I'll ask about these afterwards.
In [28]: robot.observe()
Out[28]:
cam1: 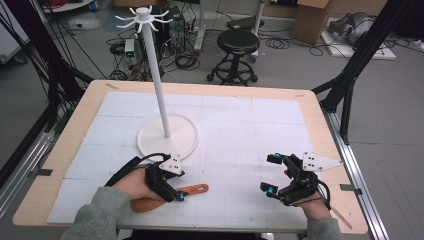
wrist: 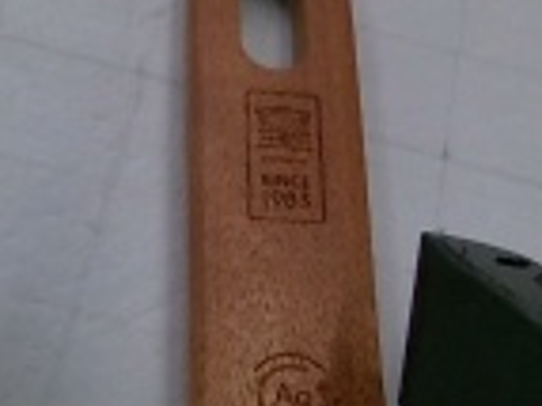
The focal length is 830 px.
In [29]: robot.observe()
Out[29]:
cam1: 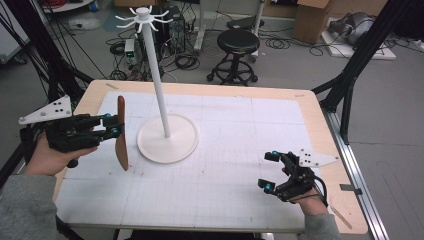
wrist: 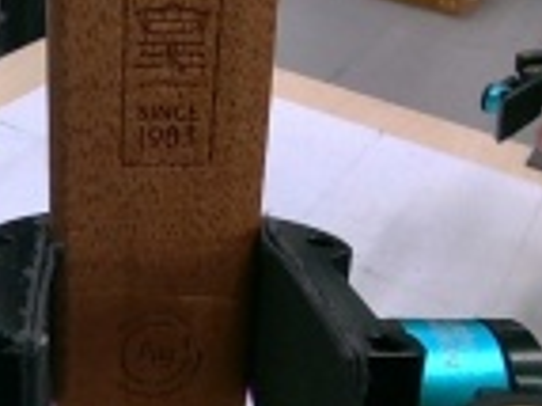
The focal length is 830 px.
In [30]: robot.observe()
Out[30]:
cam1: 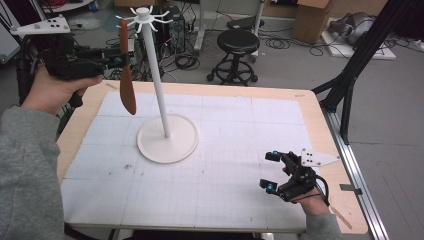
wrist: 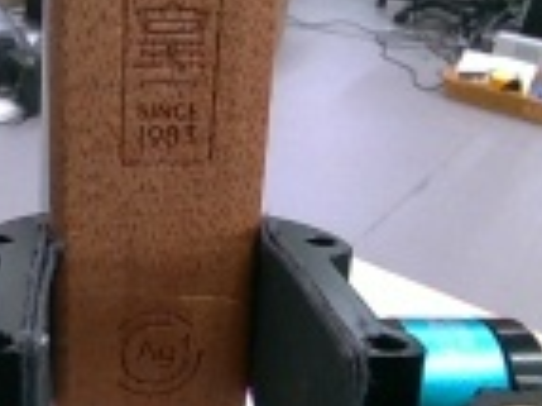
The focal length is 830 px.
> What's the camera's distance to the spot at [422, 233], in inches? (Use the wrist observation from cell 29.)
Roughly 23.3 inches.
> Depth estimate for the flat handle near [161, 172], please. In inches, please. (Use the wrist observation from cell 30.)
Roughly 3.5 inches.
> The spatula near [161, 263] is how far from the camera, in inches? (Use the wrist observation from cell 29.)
Roughly 3.7 inches.
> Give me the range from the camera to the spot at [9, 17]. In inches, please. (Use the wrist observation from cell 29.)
Roughly 59.0 inches.
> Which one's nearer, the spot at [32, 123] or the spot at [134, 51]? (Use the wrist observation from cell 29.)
The spot at [134, 51].
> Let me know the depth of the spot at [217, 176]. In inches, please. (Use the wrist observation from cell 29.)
Roughly 3.7 inches.
